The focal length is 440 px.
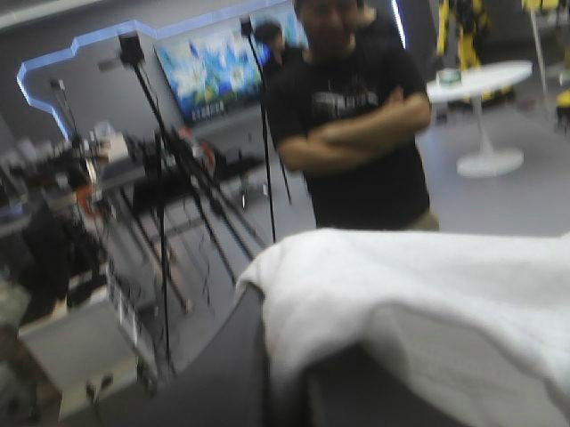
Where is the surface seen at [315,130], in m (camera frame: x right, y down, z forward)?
(0.086, -0.154, 1.104)

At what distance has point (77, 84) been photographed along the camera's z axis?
4.01m

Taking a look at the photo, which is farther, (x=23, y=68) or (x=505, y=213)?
(x=23, y=68)

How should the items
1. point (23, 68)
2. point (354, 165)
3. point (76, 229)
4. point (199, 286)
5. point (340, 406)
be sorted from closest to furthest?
1. point (340, 406)
2. point (354, 165)
3. point (76, 229)
4. point (199, 286)
5. point (23, 68)

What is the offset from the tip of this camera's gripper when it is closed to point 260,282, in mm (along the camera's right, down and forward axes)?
(-7, -9, -13)

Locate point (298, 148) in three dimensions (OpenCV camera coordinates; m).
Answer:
(0.042, -0.106, 1.069)

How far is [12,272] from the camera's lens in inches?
82.60

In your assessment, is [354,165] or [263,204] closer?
[354,165]

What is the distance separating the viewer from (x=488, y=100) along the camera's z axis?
4.57 m

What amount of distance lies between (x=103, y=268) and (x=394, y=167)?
1.79 m

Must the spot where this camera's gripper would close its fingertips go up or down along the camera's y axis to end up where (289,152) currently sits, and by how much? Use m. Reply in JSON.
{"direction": "up", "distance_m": 0.128}

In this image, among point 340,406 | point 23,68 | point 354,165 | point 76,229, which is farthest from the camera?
point 23,68

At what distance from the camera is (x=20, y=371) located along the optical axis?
1.94 m

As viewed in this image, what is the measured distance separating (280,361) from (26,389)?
2294mm

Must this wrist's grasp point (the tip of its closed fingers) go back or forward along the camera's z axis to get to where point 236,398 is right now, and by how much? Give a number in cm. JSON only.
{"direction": "back", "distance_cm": 5.5}

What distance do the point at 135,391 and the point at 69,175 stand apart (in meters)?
1.43

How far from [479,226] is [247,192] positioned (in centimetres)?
225.4

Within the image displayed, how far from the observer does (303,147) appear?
106.8cm

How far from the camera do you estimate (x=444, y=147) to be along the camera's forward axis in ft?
13.18

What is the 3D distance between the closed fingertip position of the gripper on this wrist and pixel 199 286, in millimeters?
3053

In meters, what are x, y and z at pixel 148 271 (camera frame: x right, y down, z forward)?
(-0.961, 0.580, 3.193)

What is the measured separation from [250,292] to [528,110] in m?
4.72

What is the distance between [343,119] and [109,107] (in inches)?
141.05

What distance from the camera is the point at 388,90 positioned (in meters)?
1.09

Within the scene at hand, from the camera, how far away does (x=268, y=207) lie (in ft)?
12.78

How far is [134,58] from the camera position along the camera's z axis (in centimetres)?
202.6

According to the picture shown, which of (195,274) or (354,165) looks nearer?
(354,165)
